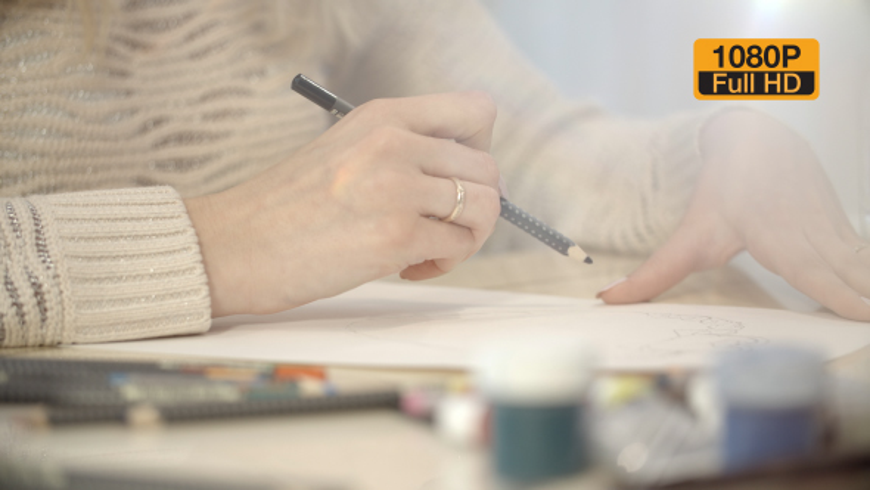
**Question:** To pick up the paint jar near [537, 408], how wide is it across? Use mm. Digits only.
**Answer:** 29

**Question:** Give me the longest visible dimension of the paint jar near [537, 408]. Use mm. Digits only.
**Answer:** 44

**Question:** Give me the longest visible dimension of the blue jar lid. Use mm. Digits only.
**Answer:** 35

